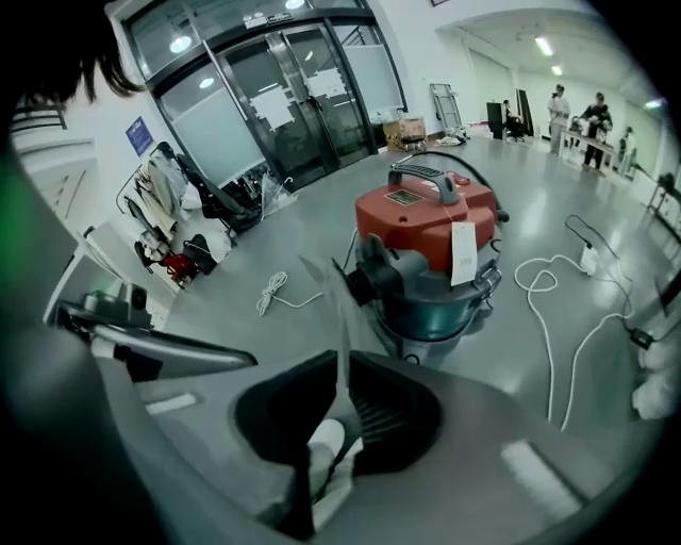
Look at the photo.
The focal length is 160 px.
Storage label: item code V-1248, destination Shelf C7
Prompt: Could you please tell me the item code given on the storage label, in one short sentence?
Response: The item code on the label is V-1248.

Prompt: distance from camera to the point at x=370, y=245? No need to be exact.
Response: The point at x=370, y=245 appears at a camera distance of 21 cm.

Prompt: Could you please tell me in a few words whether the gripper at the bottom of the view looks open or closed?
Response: It looks closed.

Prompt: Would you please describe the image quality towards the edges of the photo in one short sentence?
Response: The edges are dark and curved, with strong fisheye distortion.

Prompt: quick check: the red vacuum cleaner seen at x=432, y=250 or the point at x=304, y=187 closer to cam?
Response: Of the red vacuum cleaner seen at x=432, y=250 and the point at x=304, y=187, the shallower in depth is the red vacuum cleaner seen at x=432, y=250.

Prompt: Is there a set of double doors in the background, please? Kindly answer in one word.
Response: Yes

